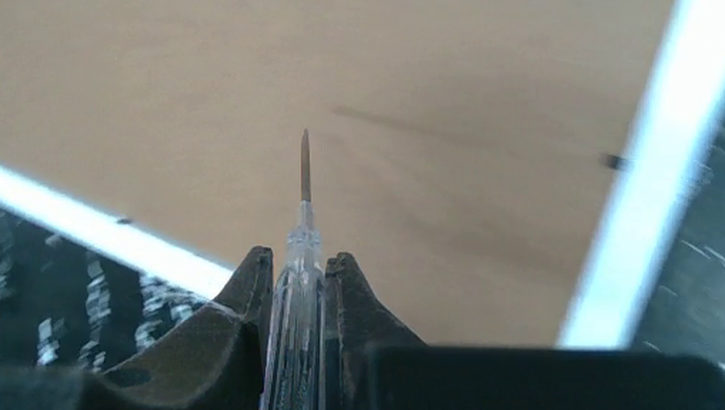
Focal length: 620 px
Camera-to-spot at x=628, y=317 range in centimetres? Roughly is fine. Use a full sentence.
From the lens, the spot at x=628, y=317 is about 23 centimetres away.
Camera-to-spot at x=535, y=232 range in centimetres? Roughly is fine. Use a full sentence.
From the lens, the spot at x=535, y=232 is about 23 centimetres away.
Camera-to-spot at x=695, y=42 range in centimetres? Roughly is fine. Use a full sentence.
From the lens, the spot at x=695, y=42 is about 19 centimetres away.
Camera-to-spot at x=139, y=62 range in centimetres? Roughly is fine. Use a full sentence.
From the lens, the spot at x=139, y=62 is about 27 centimetres away.
